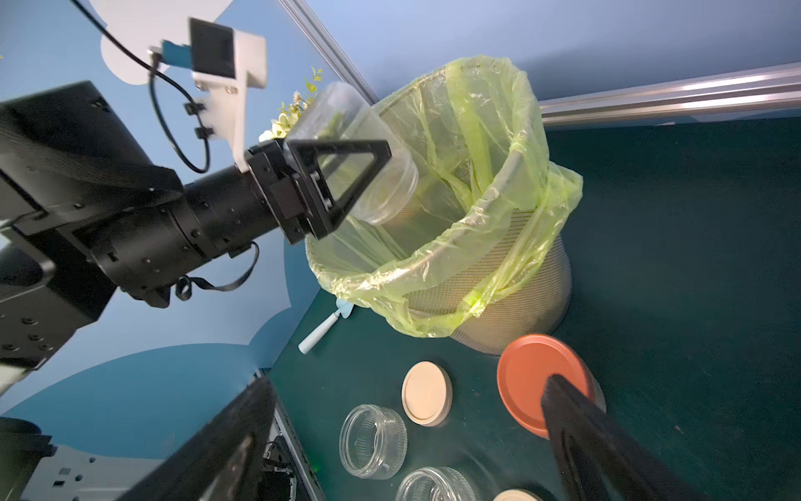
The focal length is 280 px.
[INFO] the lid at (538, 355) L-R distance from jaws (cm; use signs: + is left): -13.4
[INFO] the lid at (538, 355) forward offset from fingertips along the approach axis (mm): 138
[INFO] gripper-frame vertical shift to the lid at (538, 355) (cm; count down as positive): 13.4
